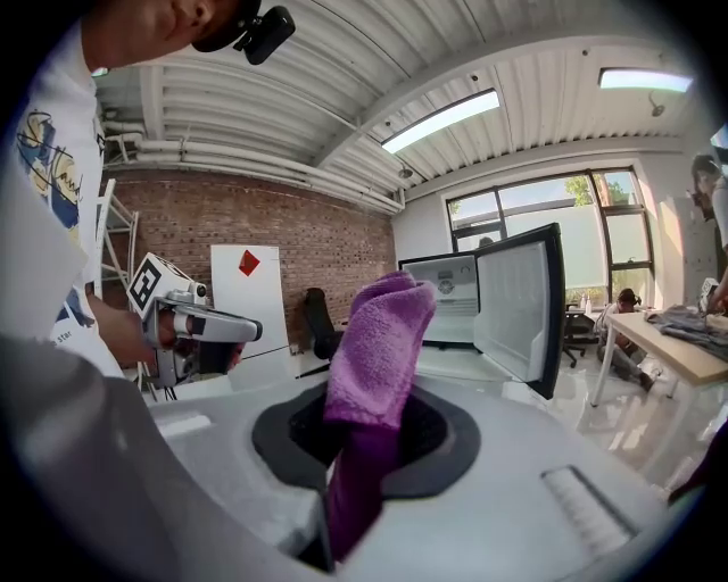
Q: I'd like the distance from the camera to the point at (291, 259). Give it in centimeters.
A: 190.7
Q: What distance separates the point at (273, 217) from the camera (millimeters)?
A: 1748
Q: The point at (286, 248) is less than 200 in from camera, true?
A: Yes.
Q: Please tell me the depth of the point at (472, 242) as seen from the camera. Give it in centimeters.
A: 259.3
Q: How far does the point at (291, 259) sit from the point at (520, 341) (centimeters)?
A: 207.5
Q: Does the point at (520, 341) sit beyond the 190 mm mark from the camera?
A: Yes.
